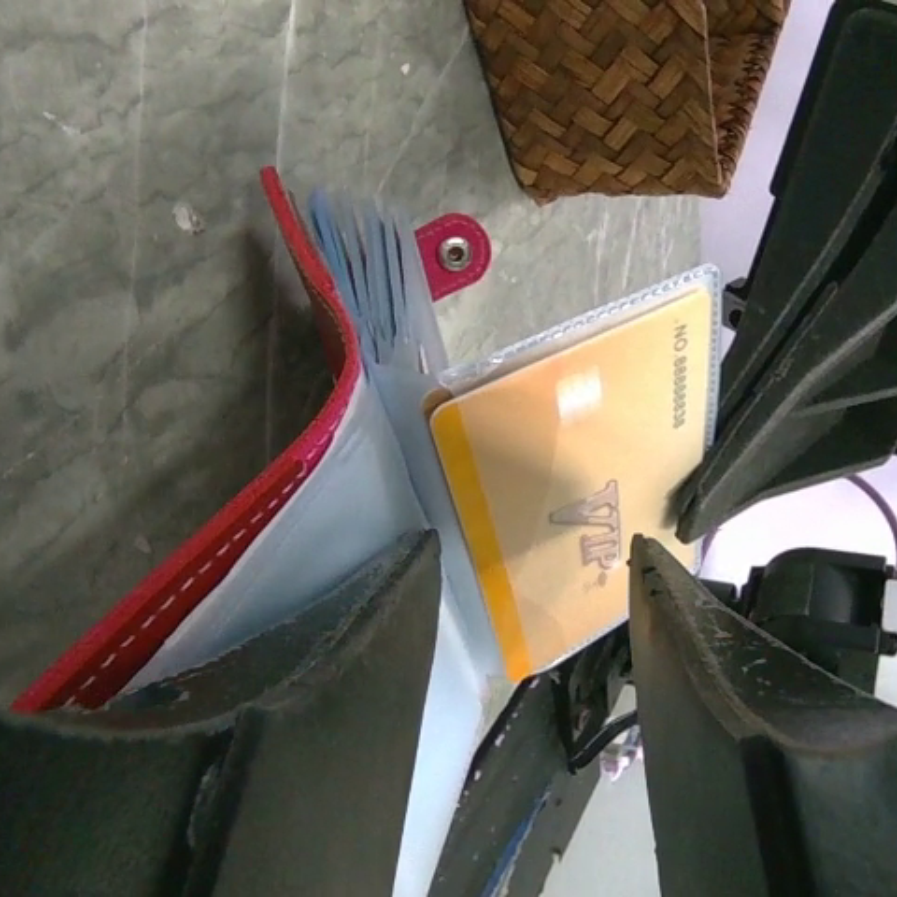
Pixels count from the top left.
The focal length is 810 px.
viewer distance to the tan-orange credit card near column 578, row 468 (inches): 6
